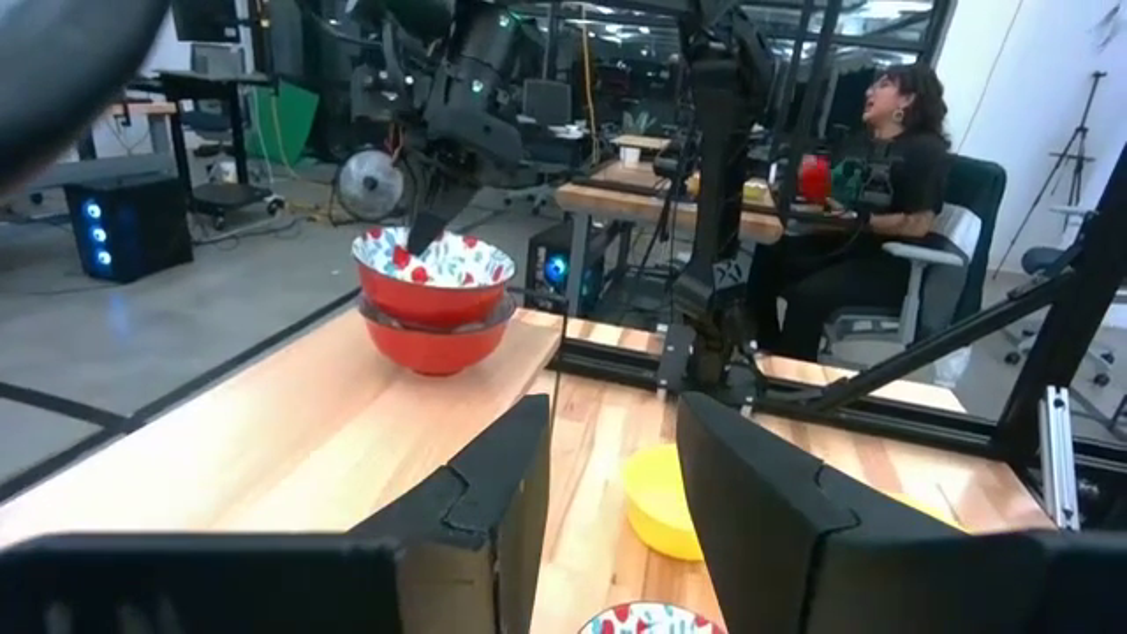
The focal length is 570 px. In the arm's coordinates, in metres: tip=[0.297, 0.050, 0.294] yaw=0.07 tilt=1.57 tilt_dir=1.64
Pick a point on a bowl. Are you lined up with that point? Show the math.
Bowl: pixel (435, 289)
Going straight down, the gripper lands: below the picture
Offset right in the picture ≈ -0.099 m
Offset up in the picture ≈ 0.284 m
Picture right, in the arm's axes = (cos(yaw), sin(yaw)) = (cos(0.07), sin(0.07)) = (0.998, 0.070)
Picture up, in the arm's axes = (-sin(yaw), cos(yaw)) = (-0.070, 0.998)
Move = offset right × picture right + offset up × picture up = -0.099 × (0.998, 0.070) + 0.284 × (-0.070, 0.998) = (-0.119, 0.277) m
Goal = tip + move = (0.297, 0.050) + (-0.119, 0.277) = (0.178, 0.327) m
Distance to move = √((-0.119)² + 0.277²) = 0.301 m
Lined up (within 0.02 m)? 0.301 ≥ 0.02, so no
